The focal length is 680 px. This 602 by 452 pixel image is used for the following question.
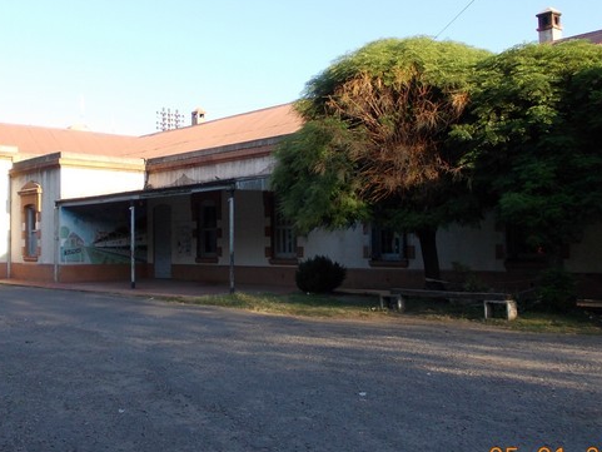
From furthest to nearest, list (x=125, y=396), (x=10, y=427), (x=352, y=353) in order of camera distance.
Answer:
(x=352, y=353)
(x=125, y=396)
(x=10, y=427)

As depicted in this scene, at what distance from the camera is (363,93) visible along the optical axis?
1431cm

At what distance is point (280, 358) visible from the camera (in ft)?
30.1

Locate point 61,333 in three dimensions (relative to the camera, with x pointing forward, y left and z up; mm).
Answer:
(11636, 4140, -1868)

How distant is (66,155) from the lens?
84.2 feet

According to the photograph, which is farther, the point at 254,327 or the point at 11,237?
the point at 11,237

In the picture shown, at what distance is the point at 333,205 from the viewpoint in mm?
14124

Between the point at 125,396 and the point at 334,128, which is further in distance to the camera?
the point at 334,128

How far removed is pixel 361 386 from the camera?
7433mm

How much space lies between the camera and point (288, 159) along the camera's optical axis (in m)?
15.1

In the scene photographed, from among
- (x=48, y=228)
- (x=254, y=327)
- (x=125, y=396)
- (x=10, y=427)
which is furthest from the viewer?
(x=48, y=228)

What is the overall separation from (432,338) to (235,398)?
5.00m

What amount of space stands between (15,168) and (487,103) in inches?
886

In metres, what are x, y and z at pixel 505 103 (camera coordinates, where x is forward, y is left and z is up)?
(13.25, -3.86, 2.34)

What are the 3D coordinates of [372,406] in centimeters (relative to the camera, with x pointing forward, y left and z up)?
(657, -67, -169)

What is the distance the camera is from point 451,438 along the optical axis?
219 inches

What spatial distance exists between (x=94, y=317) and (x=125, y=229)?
525 inches

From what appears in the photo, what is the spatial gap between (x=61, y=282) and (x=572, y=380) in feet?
69.9

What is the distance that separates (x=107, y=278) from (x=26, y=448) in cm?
2210

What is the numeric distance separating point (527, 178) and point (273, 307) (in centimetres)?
637

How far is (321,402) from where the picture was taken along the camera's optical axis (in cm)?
671

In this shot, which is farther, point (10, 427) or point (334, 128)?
point (334, 128)

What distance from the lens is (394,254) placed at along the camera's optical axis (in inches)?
780
